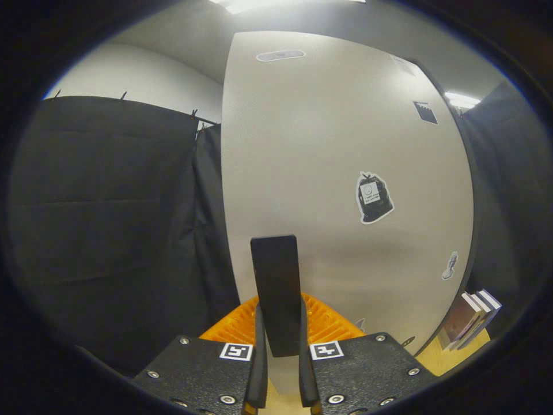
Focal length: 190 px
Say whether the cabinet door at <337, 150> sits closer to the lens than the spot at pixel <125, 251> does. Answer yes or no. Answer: yes
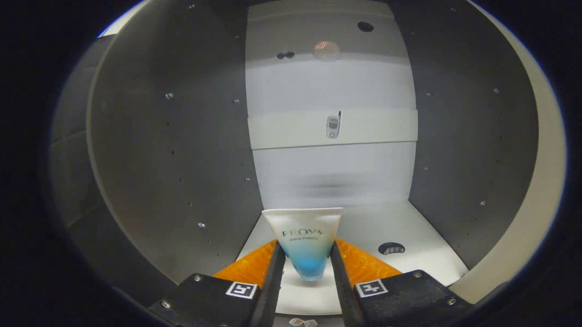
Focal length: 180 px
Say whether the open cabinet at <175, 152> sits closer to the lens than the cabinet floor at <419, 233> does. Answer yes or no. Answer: yes
